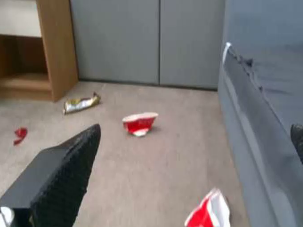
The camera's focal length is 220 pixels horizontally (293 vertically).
### Can you tell how far the red scrap seen at 20,135 is from the camera?
Maybe 102.7cm.

### Compute the depth of the shiny wrapper seen at 81,102 in camera coordinates.
124.3cm or so.

### Which object lies further away from the lens, the spot at 101,11 or the sofa seen at 273,116?
That's the spot at 101,11.

### Does the spot at 149,63 sit beyond the 60cm mark from the camera? Answer yes or no.
yes

### Tell me how far it is between the spot at 109,157 and the sofa seen at 273,116.
The distance is about 63.1cm.

### In this picture, how far from the camera is the spot at 199,145?
Around 93.8cm.

### How far into the scene is the spot at 8,141, counting from the camera?
Depth: 99.4cm.

### The spot at 109,157 and the spot at 105,7: which of them is farther from the lens?
That would be the spot at 105,7.

